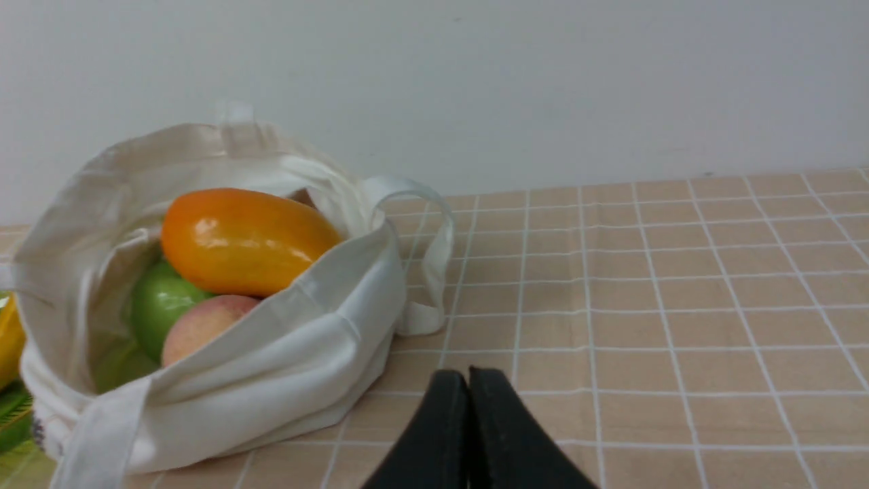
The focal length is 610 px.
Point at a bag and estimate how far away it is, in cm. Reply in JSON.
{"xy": [279, 377], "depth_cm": 30.1}
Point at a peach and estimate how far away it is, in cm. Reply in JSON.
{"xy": [212, 316], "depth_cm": 33.1}
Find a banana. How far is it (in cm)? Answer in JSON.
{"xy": [13, 338], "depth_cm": 36.7}
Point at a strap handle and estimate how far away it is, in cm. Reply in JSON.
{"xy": [381, 187], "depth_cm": 36.0}
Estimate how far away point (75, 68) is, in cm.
54.3
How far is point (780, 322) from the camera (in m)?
0.37
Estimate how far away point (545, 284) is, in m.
0.43
